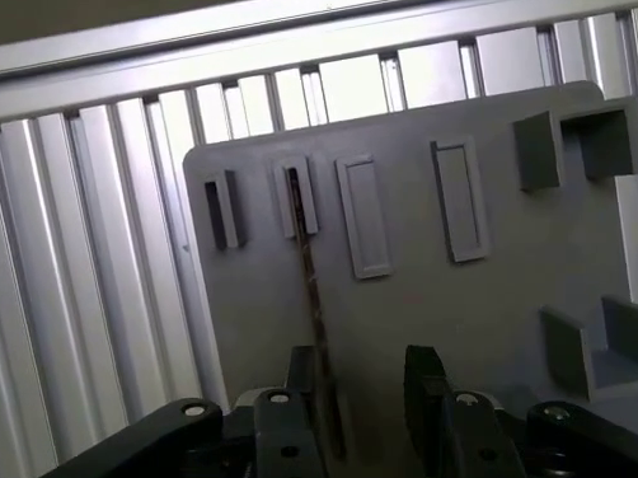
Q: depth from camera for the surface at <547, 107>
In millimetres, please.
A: About 239mm
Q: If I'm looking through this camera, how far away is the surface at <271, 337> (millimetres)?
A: About 247mm
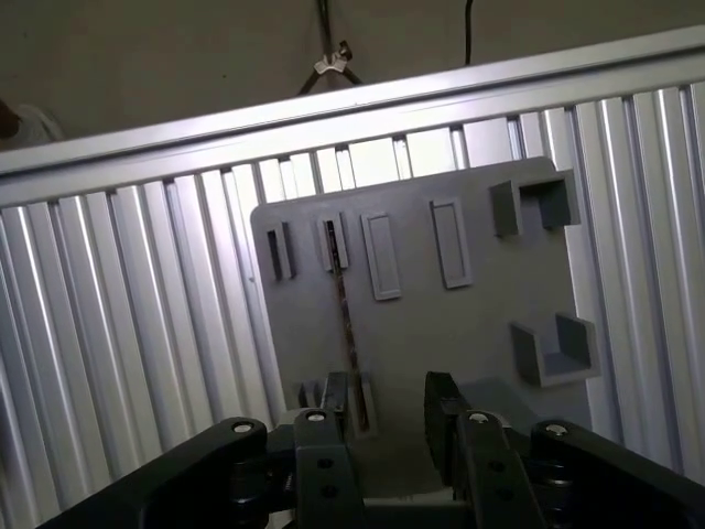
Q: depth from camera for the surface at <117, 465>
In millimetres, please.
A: About 305mm
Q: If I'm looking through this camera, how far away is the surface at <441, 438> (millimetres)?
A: About 124mm
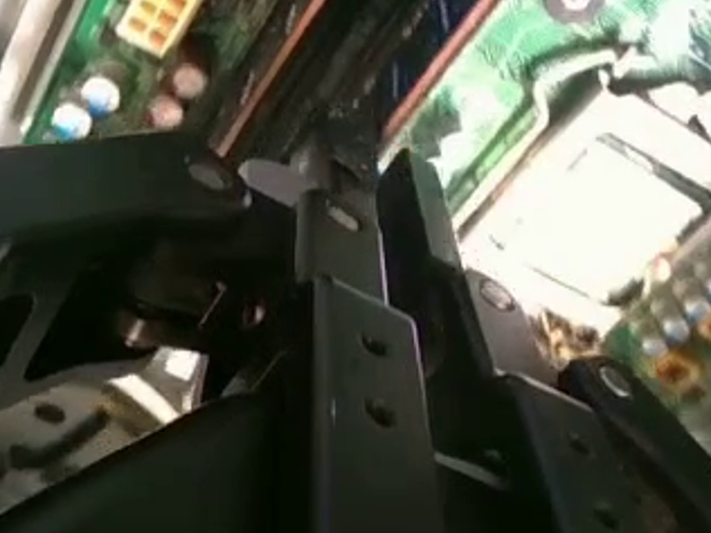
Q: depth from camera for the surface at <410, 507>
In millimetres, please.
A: About 74mm
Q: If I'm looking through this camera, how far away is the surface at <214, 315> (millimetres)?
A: About 114mm
